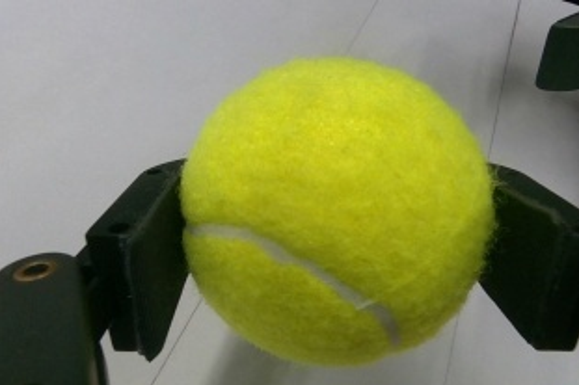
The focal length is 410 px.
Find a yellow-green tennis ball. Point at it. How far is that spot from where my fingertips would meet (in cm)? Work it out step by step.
Where the fingertips would meet: pixel (319, 205), depth ≈ 10.8 cm
Yellow-green tennis ball: pixel (337, 207), depth ≈ 5.5 cm
Forward = object depth − fingertip depth = 5.5 − 10.8 = -5.3 cm
Right of the fingertips ≈ 0.0 cm
Down from the fingertips ≈ 0.2 cm
Straight-line distance = √(forward² + right² + down²) = √((-5.3)² + 0.0² + 0.2²) = 5.3 cm
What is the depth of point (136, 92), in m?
0.20
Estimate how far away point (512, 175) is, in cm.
7.7
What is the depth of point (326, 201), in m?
0.06
